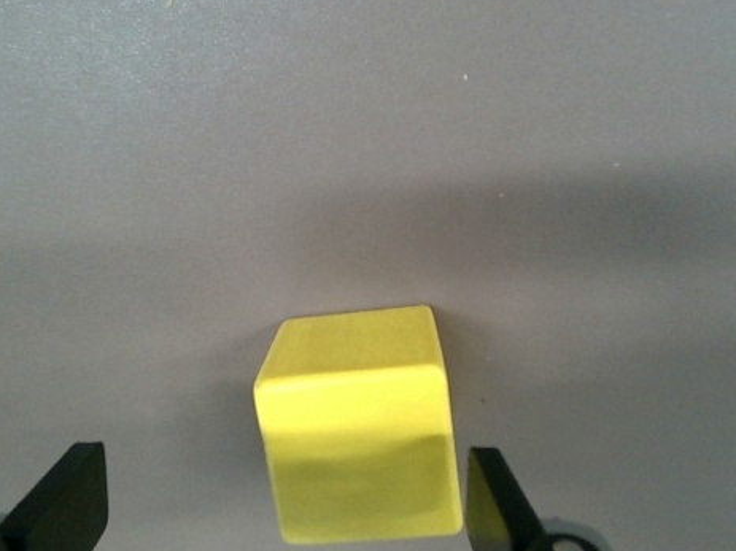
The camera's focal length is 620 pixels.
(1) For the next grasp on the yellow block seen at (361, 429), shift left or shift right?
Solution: right
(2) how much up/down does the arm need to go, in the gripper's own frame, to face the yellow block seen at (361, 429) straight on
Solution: 0.015 meters up
